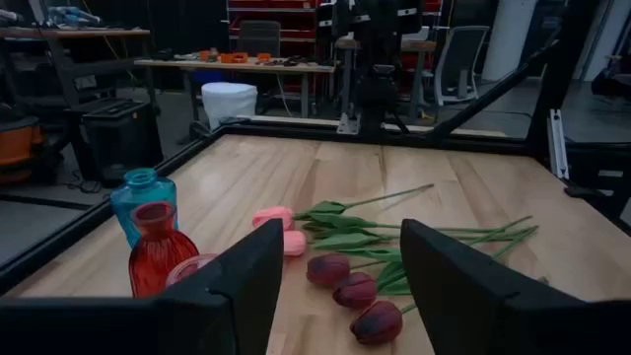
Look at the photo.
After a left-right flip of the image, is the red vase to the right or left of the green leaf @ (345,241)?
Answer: Right.
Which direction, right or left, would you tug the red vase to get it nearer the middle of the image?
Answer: Right.
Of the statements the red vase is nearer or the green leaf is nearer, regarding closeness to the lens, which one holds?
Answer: The red vase is nearer.
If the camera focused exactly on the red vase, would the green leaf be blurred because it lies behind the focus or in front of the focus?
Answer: Behind the focus.
